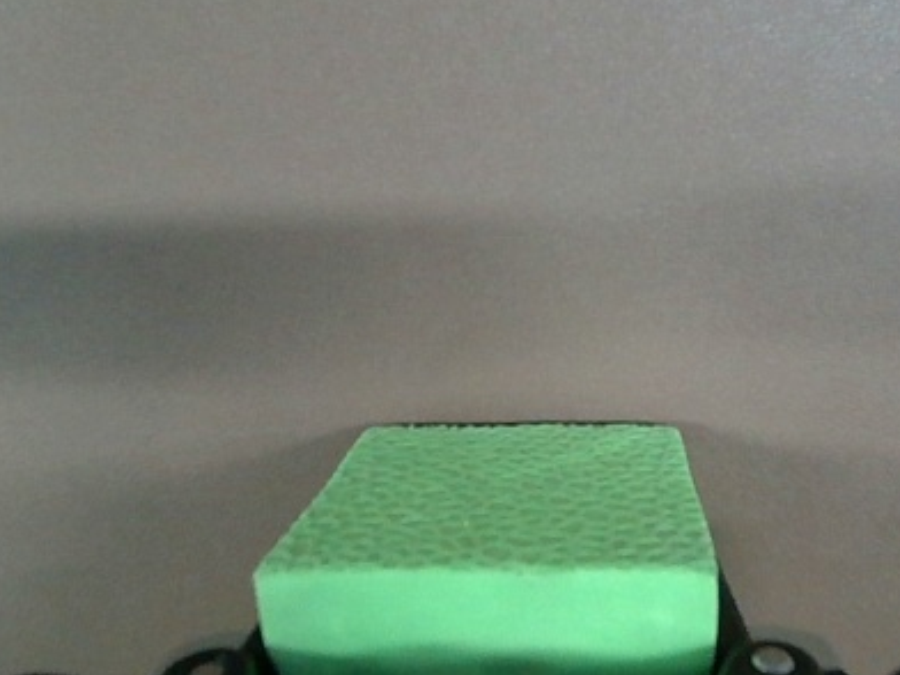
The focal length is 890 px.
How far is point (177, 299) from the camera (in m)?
0.175
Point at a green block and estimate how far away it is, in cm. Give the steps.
Pixel: (487, 600)
Opposite edges: (260, 609), (717, 609)
Size in pixels = 717 - 260 = 457 px
Real size ≈ 6.0 cm
Distance = focal length * real size / size in pixels = 890 * 6.0 / 457 = 11.7 cm
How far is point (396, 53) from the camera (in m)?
0.166
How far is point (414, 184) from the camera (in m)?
0.169
